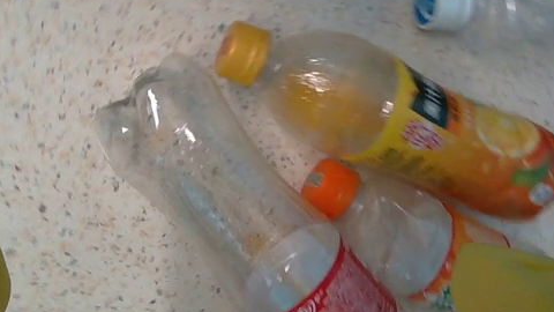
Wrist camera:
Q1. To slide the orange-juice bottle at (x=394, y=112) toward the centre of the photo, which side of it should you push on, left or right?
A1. Right.

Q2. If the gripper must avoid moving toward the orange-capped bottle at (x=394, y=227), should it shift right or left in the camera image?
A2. Left.

